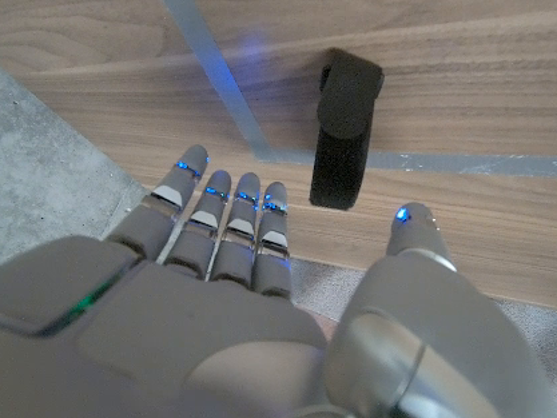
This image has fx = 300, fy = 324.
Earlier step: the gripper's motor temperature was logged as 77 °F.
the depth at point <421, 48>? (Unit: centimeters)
Depth: 13.9 cm.

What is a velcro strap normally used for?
It is used to bundle or fasten things together, such as cables.

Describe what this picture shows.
A grey robotic hand with small blue lights on its fingertips reaches over a wood-grain surface marked with tape, where a dark strap-like item lies.

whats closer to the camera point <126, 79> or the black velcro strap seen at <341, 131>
That's the black velcro strap seen at <341, 131>.

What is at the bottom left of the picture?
It is part of a grey robotic hand.

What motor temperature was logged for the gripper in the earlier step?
77 °F

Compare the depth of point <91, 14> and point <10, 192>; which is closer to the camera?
Point <91, 14> is closest.

